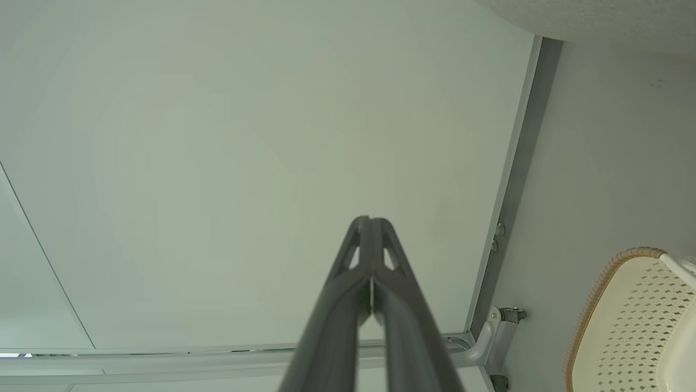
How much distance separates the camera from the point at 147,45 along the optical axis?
0.648 meters

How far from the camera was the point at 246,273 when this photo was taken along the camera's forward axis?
0.901m

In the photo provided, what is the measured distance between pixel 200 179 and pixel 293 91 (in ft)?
0.991

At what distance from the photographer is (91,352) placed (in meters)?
1.012

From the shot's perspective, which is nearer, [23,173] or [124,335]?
[23,173]

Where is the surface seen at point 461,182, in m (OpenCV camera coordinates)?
(0.280, -0.033, 0.802)

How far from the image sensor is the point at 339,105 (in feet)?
2.343

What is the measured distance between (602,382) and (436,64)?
62.0cm

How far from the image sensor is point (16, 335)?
97.0cm

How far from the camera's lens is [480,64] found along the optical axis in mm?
682

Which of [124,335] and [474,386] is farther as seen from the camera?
[124,335]

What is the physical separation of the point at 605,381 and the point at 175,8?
954 mm

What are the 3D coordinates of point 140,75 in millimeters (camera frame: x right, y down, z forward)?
(-420, -244, 672)

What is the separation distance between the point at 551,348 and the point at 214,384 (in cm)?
85.5

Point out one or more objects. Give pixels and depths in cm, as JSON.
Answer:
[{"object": "wall panels", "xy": [233, 126], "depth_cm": 72.5}]

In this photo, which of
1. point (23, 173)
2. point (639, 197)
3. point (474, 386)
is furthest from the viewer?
point (474, 386)

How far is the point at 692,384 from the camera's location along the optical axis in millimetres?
406

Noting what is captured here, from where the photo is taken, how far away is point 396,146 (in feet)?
2.486
